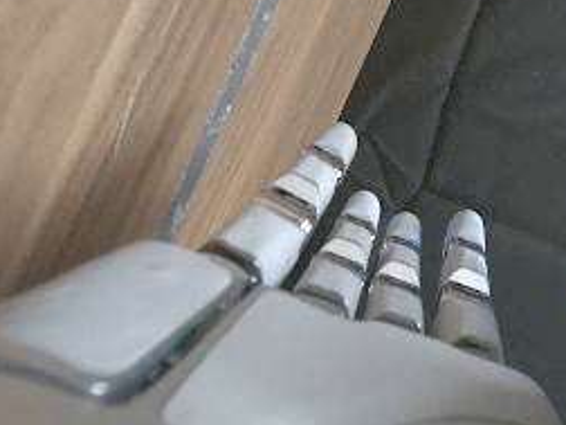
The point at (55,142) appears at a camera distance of 173 millimetres.
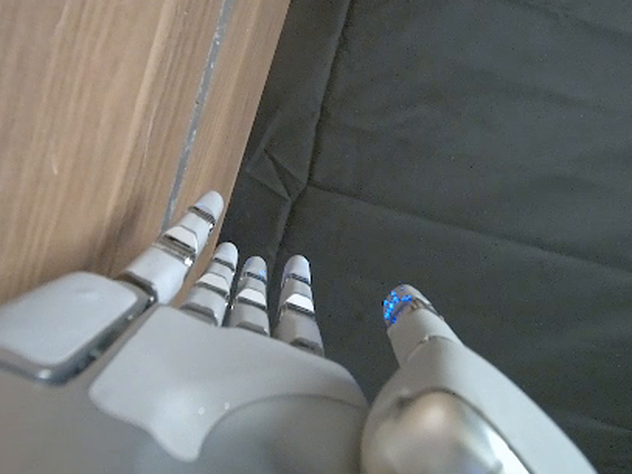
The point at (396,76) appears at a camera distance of 518 millimetres.
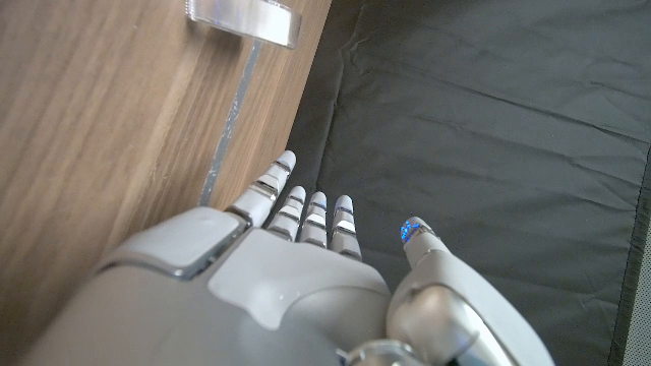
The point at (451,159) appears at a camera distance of 516 millimetres.
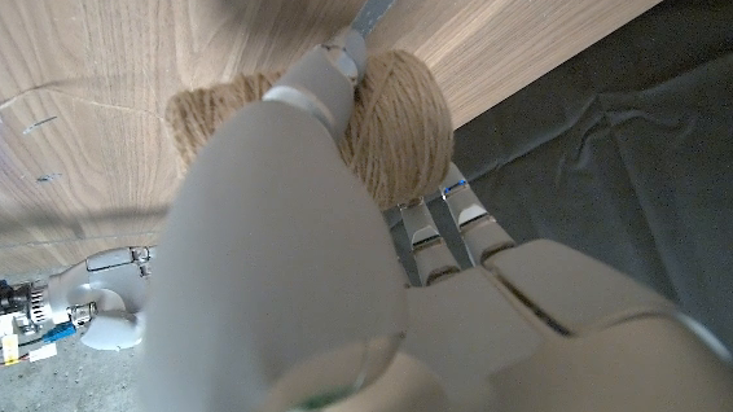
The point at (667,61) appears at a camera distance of 290 millimetres.
